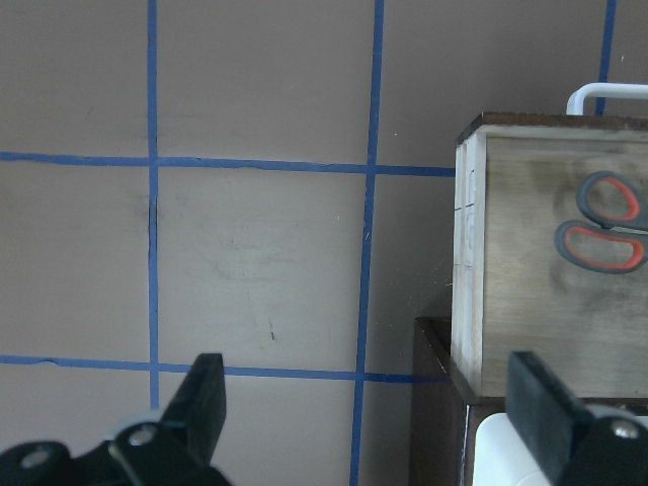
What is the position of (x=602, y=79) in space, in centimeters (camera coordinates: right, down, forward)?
(28.8, -17.3, 50.2)

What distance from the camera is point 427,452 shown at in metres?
0.45

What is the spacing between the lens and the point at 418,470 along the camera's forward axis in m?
0.50

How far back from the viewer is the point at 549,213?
0.41m

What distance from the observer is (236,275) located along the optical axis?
0.54 meters

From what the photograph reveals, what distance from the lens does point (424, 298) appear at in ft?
1.75

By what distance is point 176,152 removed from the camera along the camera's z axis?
0.52m

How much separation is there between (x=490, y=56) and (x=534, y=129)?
187 mm

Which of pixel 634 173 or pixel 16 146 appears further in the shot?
pixel 16 146

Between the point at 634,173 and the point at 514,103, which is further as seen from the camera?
the point at 514,103

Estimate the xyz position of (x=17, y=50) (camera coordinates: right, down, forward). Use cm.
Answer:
(-34.1, -20.8, 51.0)

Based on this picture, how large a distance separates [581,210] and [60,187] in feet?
1.75

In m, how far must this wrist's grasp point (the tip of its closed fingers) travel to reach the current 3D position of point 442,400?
0.26

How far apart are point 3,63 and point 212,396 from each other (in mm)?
555

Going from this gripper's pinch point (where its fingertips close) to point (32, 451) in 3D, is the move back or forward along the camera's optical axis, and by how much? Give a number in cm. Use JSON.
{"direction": "back", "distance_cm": 6.7}

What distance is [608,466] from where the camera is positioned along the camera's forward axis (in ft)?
0.27

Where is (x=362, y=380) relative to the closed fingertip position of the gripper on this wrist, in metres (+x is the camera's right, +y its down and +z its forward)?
(0.024, 0.121, 0.388)

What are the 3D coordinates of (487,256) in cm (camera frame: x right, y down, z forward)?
(13.5, 1.3, 41.1)

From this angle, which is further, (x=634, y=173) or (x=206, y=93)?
(x=206, y=93)

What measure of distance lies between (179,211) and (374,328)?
255 mm

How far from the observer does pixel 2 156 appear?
52.4 centimetres

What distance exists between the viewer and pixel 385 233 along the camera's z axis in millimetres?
526

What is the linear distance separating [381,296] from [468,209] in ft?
0.61

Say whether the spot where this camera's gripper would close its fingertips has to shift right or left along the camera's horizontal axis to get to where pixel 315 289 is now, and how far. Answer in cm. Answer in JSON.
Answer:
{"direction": "left", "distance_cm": 3.1}

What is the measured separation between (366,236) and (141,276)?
25.9 centimetres
